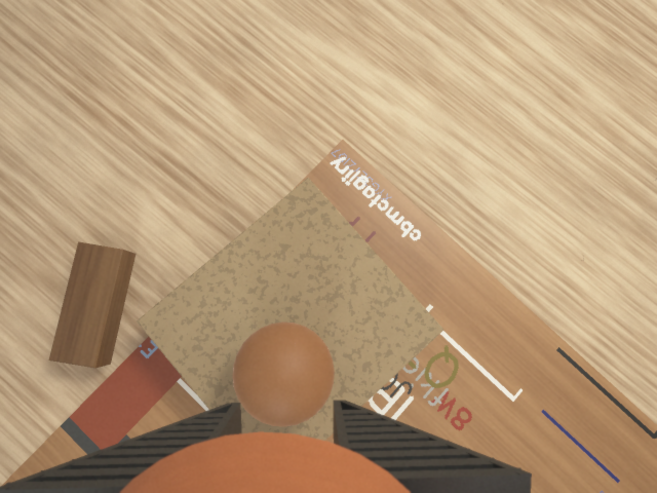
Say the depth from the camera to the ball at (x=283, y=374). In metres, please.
about 0.217 m
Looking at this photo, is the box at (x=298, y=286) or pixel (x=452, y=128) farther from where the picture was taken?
pixel (x=452, y=128)
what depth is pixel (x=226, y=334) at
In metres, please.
about 0.270 m
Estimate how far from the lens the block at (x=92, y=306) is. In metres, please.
about 0.281 m
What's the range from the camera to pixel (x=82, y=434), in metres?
about 0.292 m
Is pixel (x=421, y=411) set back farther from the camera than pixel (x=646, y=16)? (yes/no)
no
